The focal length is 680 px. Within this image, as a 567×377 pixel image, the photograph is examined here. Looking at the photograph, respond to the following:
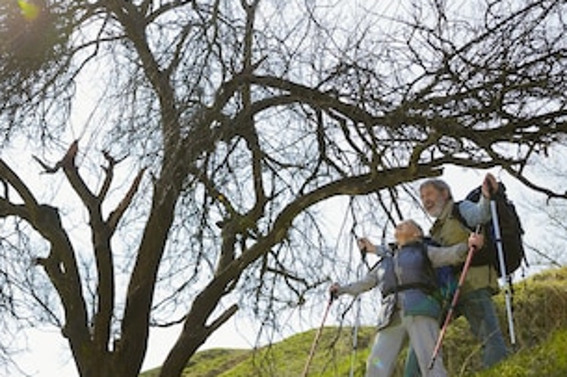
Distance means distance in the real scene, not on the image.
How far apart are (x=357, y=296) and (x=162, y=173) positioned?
8.44ft

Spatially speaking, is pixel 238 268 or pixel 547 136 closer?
pixel 547 136

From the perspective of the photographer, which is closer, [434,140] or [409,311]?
[434,140]

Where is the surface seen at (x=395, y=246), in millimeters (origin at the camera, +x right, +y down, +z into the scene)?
(1087, 570, 7015)

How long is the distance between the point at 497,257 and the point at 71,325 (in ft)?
14.4

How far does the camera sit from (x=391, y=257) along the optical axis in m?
6.98

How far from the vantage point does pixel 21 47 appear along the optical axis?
6893mm

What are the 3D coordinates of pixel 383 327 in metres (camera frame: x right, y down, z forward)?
(0.94, 1.34, 6.79)

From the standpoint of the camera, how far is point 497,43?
4.82 meters

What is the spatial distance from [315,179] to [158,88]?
1.94 m

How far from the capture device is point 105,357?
710cm

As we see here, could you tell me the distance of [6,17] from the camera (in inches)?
264

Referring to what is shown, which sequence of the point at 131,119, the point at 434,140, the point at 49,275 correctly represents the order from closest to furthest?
the point at 434,140 → the point at 131,119 → the point at 49,275

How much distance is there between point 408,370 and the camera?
7170 millimetres

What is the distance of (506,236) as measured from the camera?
6547 mm

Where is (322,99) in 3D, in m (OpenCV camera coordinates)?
(0.32, -0.77, 5.86)

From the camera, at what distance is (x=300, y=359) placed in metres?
18.0

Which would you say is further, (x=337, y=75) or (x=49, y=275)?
(x=49, y=275)

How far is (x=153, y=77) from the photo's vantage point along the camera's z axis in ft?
23.7

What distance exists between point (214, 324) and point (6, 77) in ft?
11.5

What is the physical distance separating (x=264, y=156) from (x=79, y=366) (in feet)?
10.2

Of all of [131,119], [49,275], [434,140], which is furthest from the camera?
[49,275]

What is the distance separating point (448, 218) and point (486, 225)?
40 centimetres
